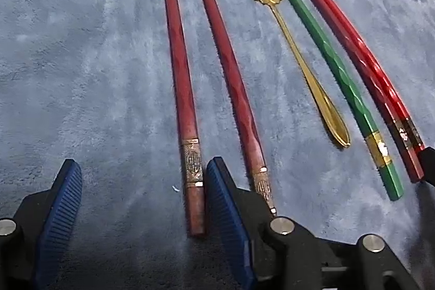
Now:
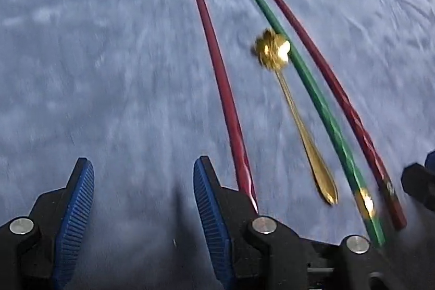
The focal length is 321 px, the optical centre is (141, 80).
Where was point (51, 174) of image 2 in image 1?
[19, 112]
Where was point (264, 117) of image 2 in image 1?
[261, 51]
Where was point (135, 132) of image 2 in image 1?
[116, 64]
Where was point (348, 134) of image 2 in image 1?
[354, 74]
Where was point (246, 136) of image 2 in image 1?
[242, 69]
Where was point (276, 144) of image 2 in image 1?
[277, 80]
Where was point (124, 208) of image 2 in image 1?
[104, 149]
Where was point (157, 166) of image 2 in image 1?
[141, 100]
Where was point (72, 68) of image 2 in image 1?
[46, 1]
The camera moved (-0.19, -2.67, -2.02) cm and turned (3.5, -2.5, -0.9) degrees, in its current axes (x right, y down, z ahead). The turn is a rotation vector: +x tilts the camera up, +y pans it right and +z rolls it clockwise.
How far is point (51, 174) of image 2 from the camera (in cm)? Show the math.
In image 1: (19, 112)
Lens distortion: too large to triangulate
Depth ~ 15.6 cm
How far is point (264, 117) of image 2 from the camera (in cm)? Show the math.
In image 1: (261, 51)
Lens distortion: too large to triangulate
Depth ~ 18.1 cm
